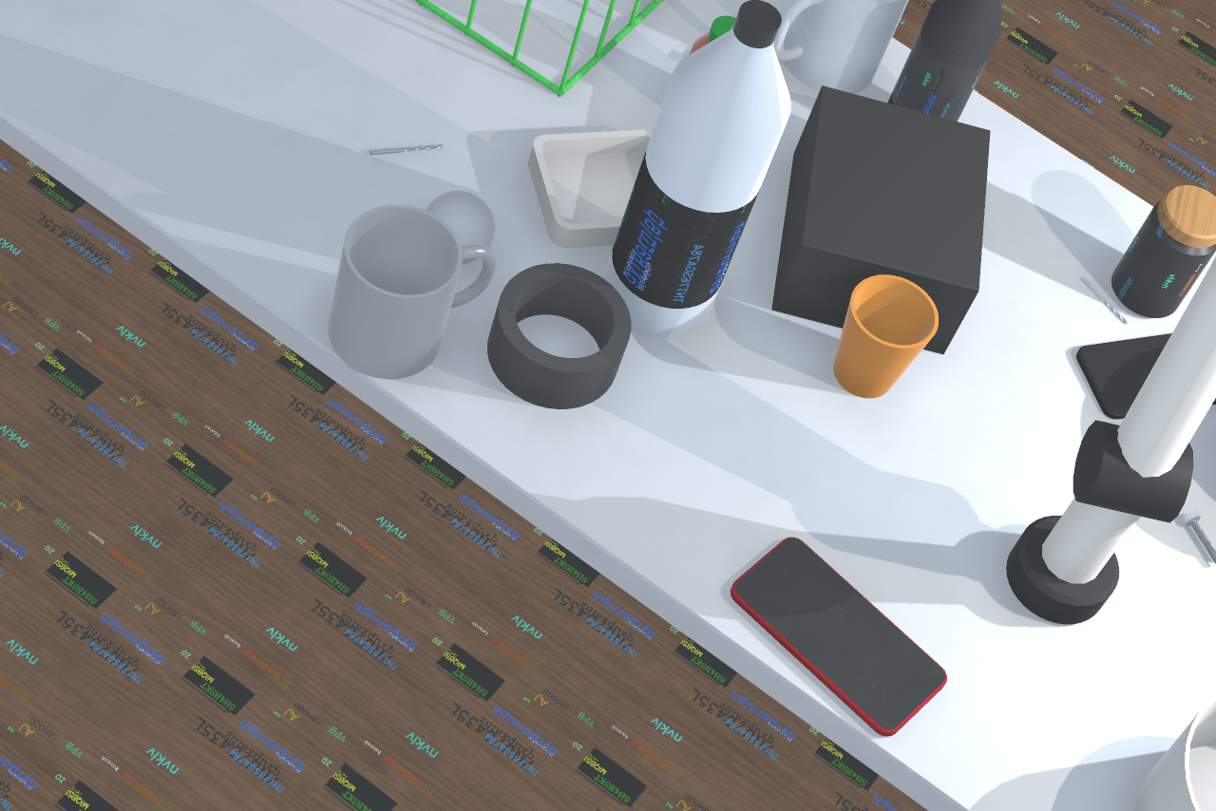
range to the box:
1.81 meters.
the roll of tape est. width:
0.10 meters.
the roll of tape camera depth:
1.77 meters.
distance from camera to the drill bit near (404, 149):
1.85 meters.
